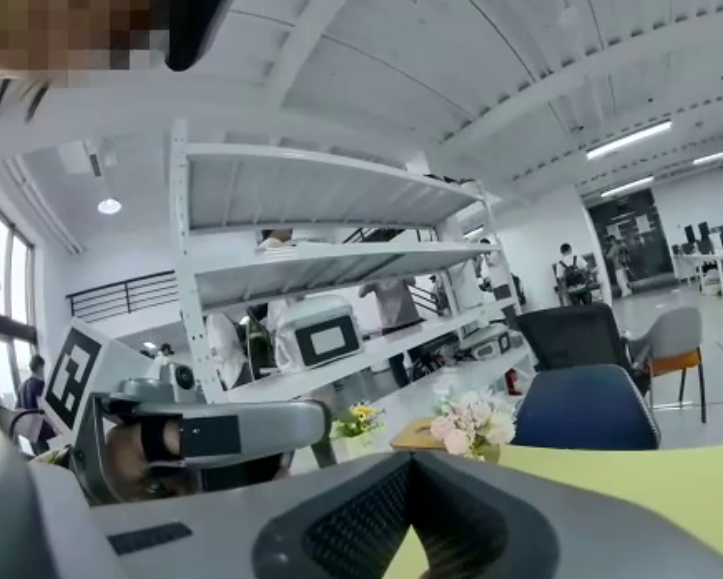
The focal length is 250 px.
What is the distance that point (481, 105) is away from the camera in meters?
2.09

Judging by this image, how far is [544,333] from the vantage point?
94.5 cm

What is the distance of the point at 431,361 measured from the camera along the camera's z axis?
2.03m

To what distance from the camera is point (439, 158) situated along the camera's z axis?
2.64 meters

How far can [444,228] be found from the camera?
7.313ft

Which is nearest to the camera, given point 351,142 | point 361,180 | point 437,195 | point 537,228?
point 361,180

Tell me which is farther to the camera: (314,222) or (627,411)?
(314,222)

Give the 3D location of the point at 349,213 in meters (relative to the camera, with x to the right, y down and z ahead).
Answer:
(-0.083, -0.499, 1.673)

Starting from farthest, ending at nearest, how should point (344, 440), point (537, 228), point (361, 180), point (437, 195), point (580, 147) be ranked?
point (537, 228) → point (580, 147) → point (437, 195) → point (361, 180) → point (344, 440)

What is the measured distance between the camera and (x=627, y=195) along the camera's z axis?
3544mm

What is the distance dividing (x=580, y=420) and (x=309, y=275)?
4.143 feet

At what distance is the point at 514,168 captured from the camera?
3.43 m

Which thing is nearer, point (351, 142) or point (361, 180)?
point (361, 180)

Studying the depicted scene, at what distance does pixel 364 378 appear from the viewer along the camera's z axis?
163.90 inches

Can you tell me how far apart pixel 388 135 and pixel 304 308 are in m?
1.96

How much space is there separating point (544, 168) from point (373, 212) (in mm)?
3642

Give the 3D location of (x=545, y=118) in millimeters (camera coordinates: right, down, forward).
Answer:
(2017, -2115, 2225)

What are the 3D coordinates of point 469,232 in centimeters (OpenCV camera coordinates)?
(235.1, -133.7, 525.4)

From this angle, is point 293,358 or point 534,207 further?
point 534,207

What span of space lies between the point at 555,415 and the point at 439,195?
151.1 centimetres

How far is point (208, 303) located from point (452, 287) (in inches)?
74.83

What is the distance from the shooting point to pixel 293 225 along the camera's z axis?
157.8cm

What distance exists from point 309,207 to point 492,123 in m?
2.12
